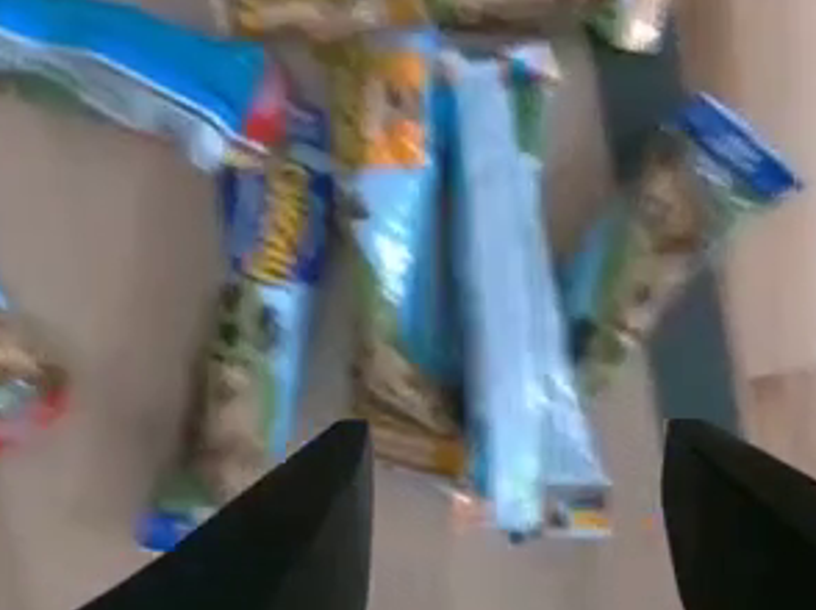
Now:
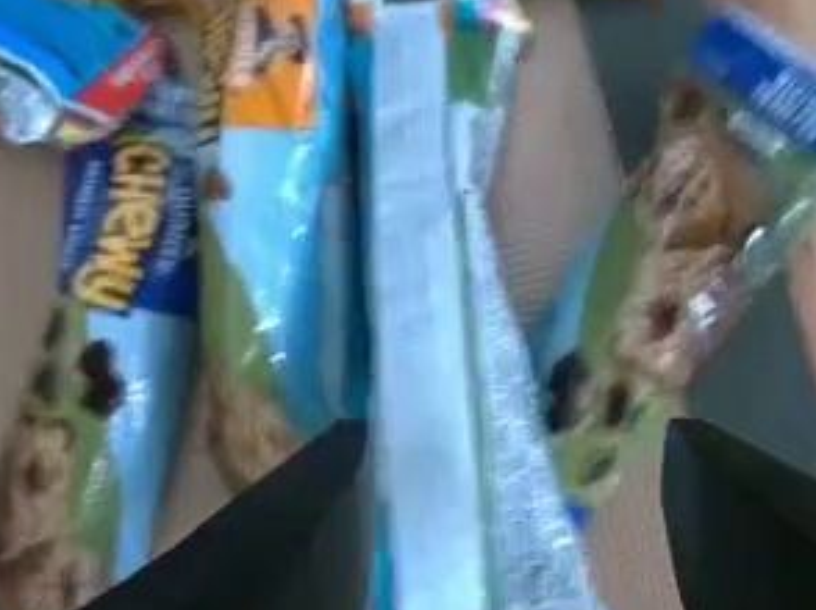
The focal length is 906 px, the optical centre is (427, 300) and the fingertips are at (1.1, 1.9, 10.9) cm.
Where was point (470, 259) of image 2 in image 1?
[534, 269]
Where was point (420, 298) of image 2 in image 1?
[509, 301]
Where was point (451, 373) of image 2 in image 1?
[526, 348]
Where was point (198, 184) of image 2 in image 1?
[339, 203]
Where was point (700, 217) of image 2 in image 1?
[673, 233]
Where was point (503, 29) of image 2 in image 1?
[546, 84]
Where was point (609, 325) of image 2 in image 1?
[609, 299]
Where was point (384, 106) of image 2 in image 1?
[472, 154]
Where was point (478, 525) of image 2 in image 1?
[537, 431]
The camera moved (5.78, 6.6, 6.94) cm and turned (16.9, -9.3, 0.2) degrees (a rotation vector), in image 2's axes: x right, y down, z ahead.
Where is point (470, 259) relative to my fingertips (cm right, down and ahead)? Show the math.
Same point in image 1: (534, 269)
Lens distortion: small
Corrected for the turn = (534, 269) rotated by (-16.9, 9.3, -0.2) degrees = (695, 545)
Disparity in y = 545 - 259 = 286 px
Pixels from centre = 545 - 300 = 245 px
Depth = (focal length × move down - pixels from centre × move ahead) / disparity = (906 × 6.6 - 245 × 6.94) / 286 = (5979.6 - 1700.3) / 286 = 4279.3 / 286 = 15.0 cm
Right of the camera = (x - centre x) × depth / focal length = (470 - 427) × 15.0 / 906 = 0.7 cm
Down from the camera = (y - centre y) × depth / focal length = (259 - 300) × 15.0 / 906 = -0.7 cm
Offset = (right, down, depth) - fingertips = (0.7, -0.7, 15.0) - (1.1, 1.9, 10.9) = (-0.4, -2.6, 4.1) cm
Would closing now pinch that exact spot? no
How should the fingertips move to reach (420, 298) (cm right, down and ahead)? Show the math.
Same point in image 1: (509, 301)
Lens distortion: small
Corrected for the turn = (509, 301) rotated by (-16.9, 9.3, -0.2) degrees = (670, 581)
Disparity in y = 581 - 298 = 283 px
Pixels from centre = 581 - 300 = 281 px
Depth = (focal length × move down - pixels from centre × move ahead) / disparity = (906 × 6.6 - 281 × 6.94) / 283 = (5979.6 - 1950.14) / 283 = 4029.46 / 283 = 14.2 cm
Right of the camera = (x - centre x) × depth / focal length = (420 - 427) × 14.2 / 906 = -0.1 cm
Down from the camera = (y - centre y) × depth / focal length = (298 - 300) × 14.2 / 906 = 0.0 cm
Offset = (right, down, depth) - fingertips = (-0.1, 0.0, 14.2) - (1.1, 1.9, 10.9) = (-1.2, -1.9, 3.3) cm
Would closing now pinch that exact spot? no
